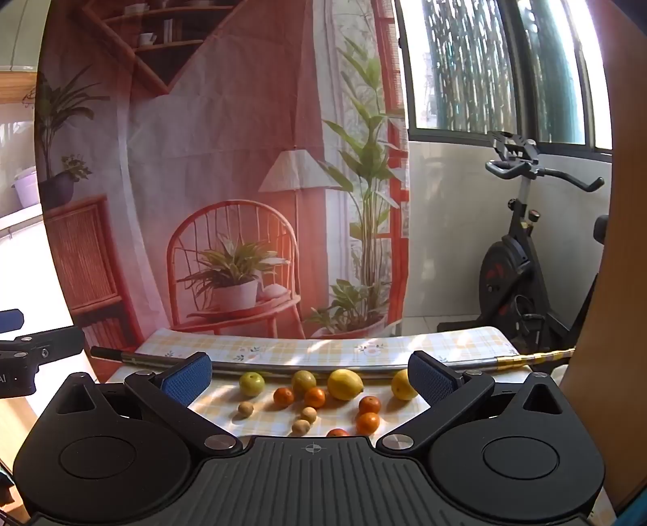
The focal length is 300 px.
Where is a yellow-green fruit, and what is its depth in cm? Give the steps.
Location: (303, 381)
Opposite edges: (292, 390), (312, 373)
Apparent span = sqrt((312 - 292)^2 + (390 - 373)^2) = 26 px
Physical span ≈ 4.7 cm
Depth = focal length * physical span / apparent span = 300 * 4.7 / 26 = 54.2 cm
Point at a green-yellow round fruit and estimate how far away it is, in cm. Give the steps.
Location: (251, 384)
Opposite edges: (239, 384), (265, 384)
Apparent span = 265 - 239 = 26 px
Physical span ≈ 4.7 cm
Depth = focal length * physical span / apparent span = 300 * 4.7 / 26 = 54.2 cm
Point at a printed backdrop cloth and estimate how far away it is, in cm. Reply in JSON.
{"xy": [227, 182], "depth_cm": 77.5}
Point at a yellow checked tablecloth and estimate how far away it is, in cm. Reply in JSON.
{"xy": [282, 350], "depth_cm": 67.5}
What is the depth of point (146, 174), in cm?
66.6
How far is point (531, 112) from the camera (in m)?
1.177
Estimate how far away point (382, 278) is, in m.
1.154
